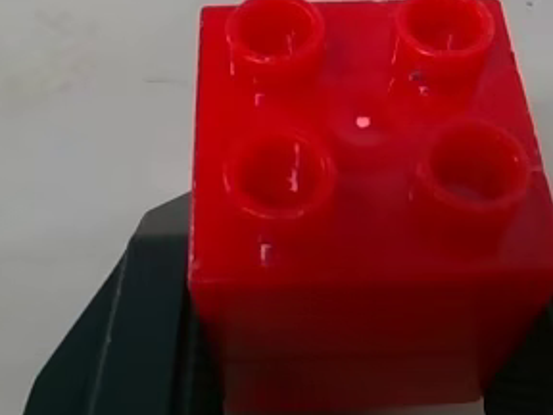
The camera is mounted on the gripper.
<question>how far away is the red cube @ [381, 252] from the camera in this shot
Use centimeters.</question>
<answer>6.4</answer>
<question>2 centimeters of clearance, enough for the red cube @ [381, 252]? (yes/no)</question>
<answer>no</answer>
